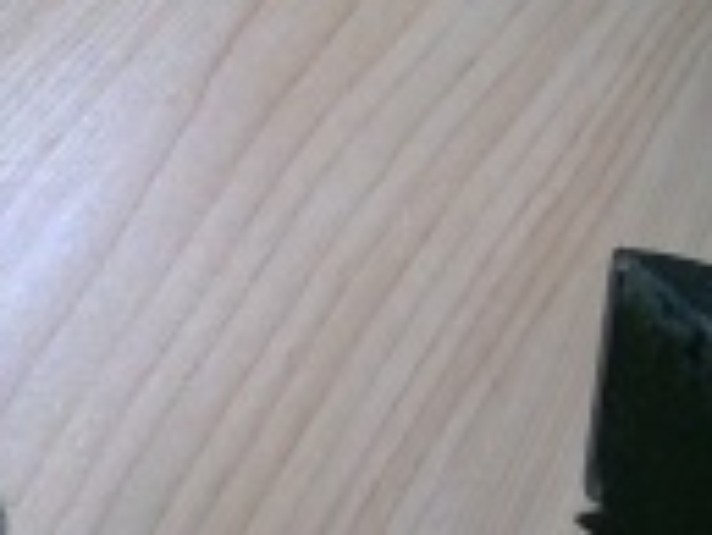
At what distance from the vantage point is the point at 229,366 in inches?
7.92

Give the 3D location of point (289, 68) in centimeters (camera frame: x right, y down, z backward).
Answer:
(-1.4, -3.9, -23.8)

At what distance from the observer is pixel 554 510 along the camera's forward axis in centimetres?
21.3

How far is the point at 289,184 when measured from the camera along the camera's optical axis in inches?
8.84

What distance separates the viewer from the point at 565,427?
223mm

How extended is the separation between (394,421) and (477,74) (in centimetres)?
8.4

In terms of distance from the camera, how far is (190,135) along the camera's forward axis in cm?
22.1

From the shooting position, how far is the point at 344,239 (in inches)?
8.80

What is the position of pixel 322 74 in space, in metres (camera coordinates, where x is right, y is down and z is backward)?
(-0.007, -0.038, -0.240)

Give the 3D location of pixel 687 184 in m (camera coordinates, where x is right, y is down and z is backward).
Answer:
(0.068, -0.017, -0.265)

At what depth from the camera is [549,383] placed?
0.741 ft

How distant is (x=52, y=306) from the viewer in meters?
0.193

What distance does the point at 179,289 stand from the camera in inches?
8.04
